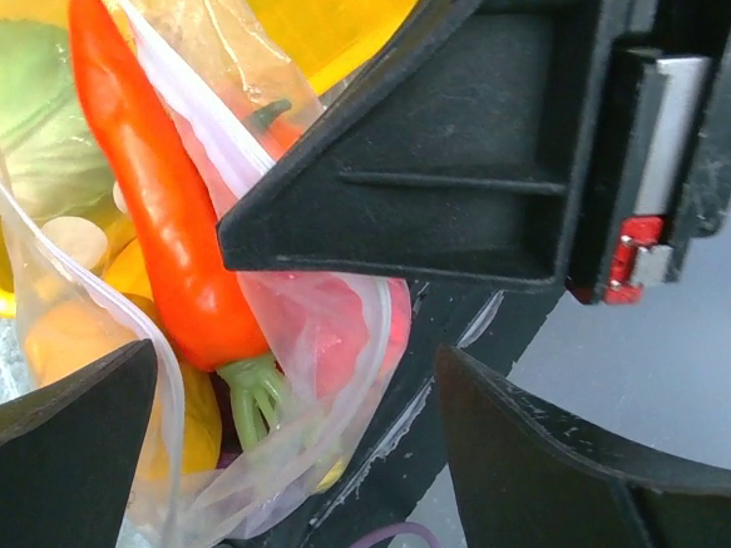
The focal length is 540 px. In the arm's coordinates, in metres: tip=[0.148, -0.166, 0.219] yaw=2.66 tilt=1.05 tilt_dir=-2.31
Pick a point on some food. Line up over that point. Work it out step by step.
Food: at (206, 312)
Going straight down, the gripper lands at: (243, 354)
Error right in the image ≈ -0.014 m
Error up in the image ≈ 0.014 m
Image right, in the arm's axes = (cos(yaw), sin(yaw)) = (cos(2.66), sin(2.66)) = (-0.886, 0.463)
Image up, in the arm's axes = (-sin(yaw), cos(yaw)) = (-0.463, -0.886)
Move = error right × image right + error up × image up = -0.014 × (-0.886, 0.463) + 0.014 × (-0.463, -0.886) = (0.006, -0.019) m
New position = tip + move = (0.148, -0.166) + (0.006, -0.019) = (0.154, -0.185) m
Length of the move = √(0.006² + (-0.019)²) = 0.01992 m
Lined up before moving (within 0.02 m)? 0.01992 < 0.02, so yes
